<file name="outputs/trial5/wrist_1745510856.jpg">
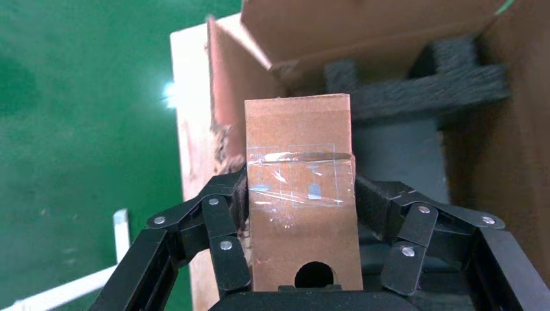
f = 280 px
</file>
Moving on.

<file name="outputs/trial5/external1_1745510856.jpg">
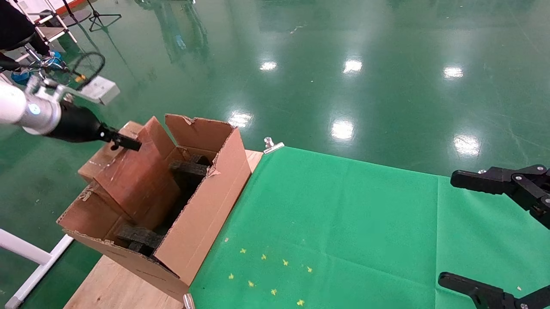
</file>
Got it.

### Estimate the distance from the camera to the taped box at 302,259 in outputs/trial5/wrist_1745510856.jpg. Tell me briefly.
The depth is 5.4 in.

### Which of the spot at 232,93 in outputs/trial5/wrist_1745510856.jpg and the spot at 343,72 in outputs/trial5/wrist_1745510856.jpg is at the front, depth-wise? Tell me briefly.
the spot at 232,93 in outputs/trial5/wrist_1745510856.jpg

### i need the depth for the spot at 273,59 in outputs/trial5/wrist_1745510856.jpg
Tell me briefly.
Roughly 12.3 in from the viewpoint.

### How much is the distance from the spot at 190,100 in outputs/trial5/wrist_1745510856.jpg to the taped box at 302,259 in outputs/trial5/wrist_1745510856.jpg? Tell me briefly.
Close to 15.6 in.

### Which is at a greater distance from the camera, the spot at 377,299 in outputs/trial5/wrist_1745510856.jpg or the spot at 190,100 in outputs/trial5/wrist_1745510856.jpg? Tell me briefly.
I'd go with the spot at 190,100 in outputs/trial5/wrist_1745510856.jpg.

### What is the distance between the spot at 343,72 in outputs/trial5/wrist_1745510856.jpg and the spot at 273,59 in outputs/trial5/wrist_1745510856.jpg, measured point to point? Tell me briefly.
Just about 3.2 in.

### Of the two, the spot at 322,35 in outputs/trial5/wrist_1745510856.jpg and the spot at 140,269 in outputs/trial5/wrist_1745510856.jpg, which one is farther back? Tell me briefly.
It would be the spot at 322,35 in outputs/trial5/wrist_1745510856.jpg.

